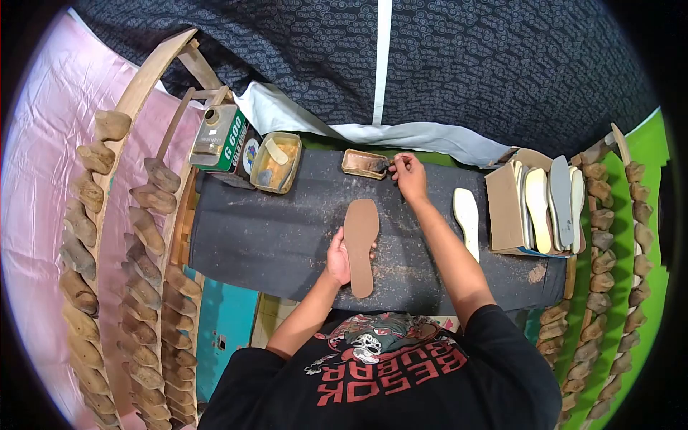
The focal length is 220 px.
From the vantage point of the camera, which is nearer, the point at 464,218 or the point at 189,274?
the point at 464,218

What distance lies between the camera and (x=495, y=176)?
0.509 metres

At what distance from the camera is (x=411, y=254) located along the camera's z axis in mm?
599

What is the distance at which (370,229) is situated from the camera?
525 mm

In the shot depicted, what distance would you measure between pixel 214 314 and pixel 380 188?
3.024 feet

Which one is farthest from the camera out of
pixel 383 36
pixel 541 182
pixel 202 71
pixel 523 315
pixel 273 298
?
pixel 273 298

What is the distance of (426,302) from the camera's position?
1.860ft

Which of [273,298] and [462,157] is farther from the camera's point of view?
[273,298]

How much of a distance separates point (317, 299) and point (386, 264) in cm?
22.7

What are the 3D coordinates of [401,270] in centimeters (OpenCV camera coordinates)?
(18.1, 15.4, 59.4)

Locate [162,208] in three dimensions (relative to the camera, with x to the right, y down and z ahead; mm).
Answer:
(-476, -21, 461)

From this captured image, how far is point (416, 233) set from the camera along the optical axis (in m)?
0.618

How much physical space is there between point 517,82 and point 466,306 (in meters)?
0.634

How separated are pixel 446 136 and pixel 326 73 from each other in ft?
1.777

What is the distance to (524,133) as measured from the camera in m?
0.568

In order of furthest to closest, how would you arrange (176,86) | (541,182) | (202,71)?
(176,86), (202,71), (541,182)

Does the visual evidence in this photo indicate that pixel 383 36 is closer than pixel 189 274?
Yes

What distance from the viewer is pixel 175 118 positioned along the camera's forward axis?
0.558 metres

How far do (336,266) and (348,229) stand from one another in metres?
0.093

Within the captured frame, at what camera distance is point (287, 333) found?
0.428 m

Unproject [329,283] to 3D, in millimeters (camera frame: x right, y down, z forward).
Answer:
(-21, 157, 497)

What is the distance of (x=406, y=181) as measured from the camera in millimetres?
492

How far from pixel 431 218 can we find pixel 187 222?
0.787m
